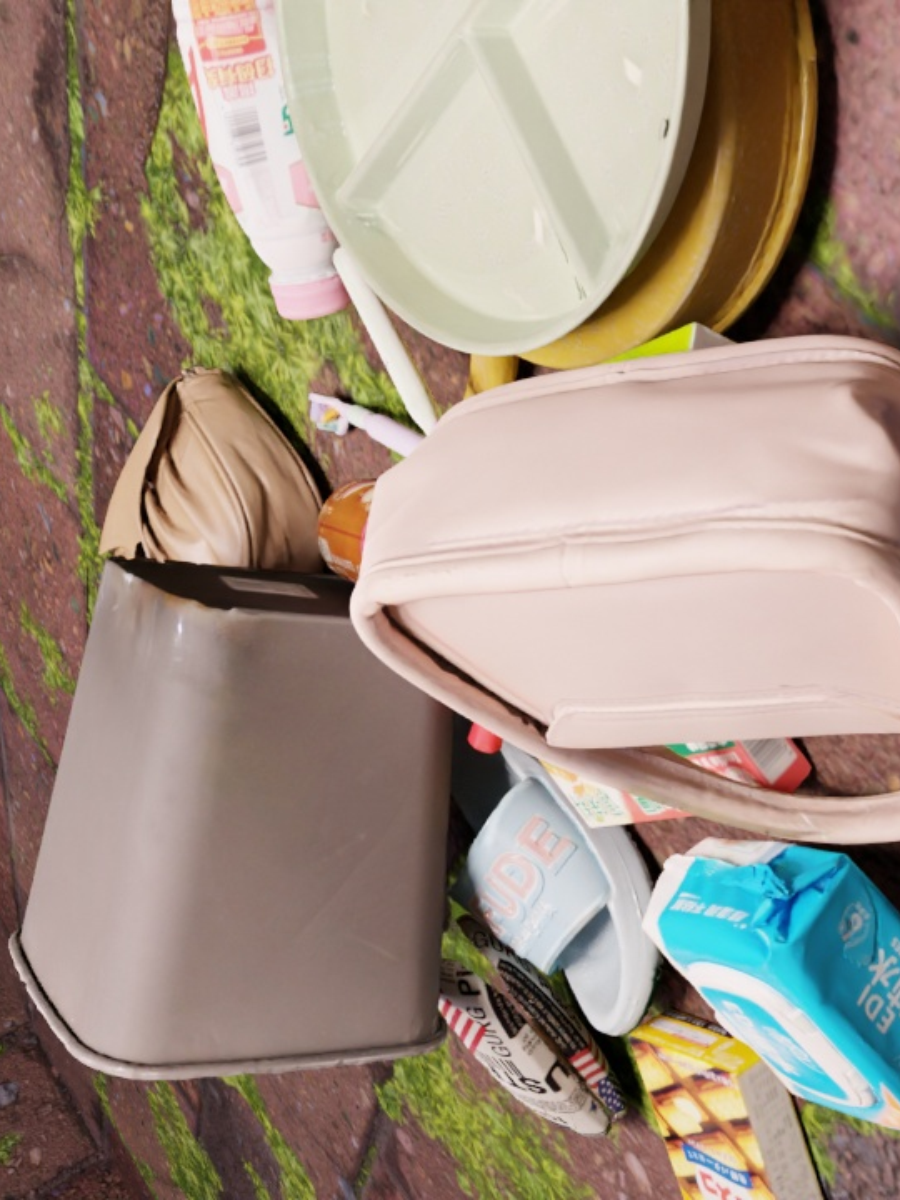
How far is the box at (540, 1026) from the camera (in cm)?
85.7
